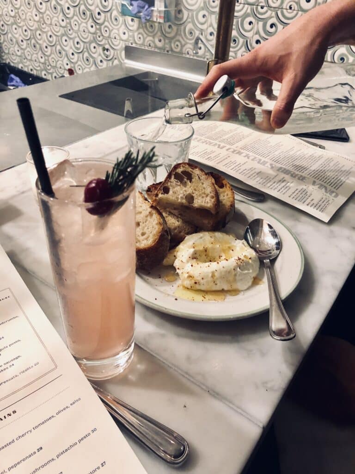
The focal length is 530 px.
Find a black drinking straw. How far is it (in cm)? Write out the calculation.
Position in the image: (34, 144)
Edges: (21, 97), (50, 196)
Size in pixels = √((50 - 21)² + (196 - 97)²) = 103 px
Physical size ≈ 7.7 cm
Distance = focal length · physical size / size in pixels = 530 · 7.7 / 103 = 39.6 cm
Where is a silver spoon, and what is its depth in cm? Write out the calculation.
Position in the image: (266, 254)
Edges: (257, 219), (284, 340)
Size in pixels = √((284 - 257)² + (340 - 219)²) = 124 px
Physical size ≈ 14.0 cm
Distance = focal length · physical size / size in pixels = 530 · 14.0 / 124 = 59.8 cm
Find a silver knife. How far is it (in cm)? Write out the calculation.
Position in the image: (146, 429)
Edges: (90, 382), (185, 458)
Size in pixels = √((185 - 90)² + (458 - 382)²) = 122 px
Physical size ≈ 10.0 cm
Distance = focal length · physical size / size in pixels = 530 · 10.0 / 122 = 43.4 cm
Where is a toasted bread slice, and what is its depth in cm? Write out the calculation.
Position in the image: (150, 234)
Edges: (140, 193), (153, 267)
Size in pixels = √((153 - 140)² + (267 - 193)²) = 75 px
Physical size ≈ 8.2 cm
Distance = focal length · physical size / size in pixels = 530 · 8.2 / 75 = 57.9 cm
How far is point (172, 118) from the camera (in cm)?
74.2
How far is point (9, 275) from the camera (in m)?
0.563
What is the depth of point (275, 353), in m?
0.507
